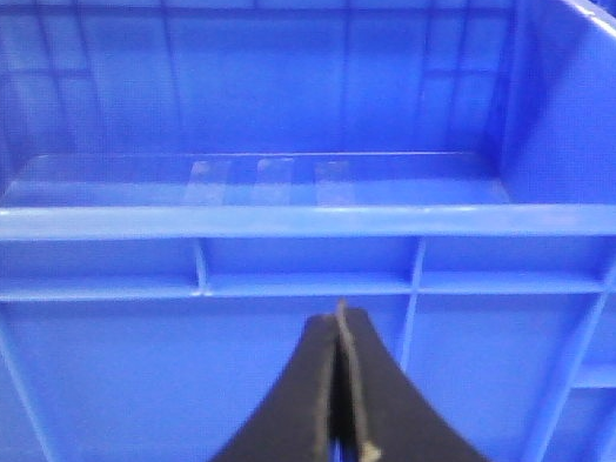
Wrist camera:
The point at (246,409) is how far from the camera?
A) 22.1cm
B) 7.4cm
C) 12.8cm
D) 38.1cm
A
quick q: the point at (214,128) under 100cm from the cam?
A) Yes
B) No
A
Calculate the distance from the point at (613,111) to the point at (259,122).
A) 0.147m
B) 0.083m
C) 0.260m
C
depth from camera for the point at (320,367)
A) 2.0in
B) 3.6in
B
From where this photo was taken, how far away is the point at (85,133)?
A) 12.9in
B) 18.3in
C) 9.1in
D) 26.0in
B
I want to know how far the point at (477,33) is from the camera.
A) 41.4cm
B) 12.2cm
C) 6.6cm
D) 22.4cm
A
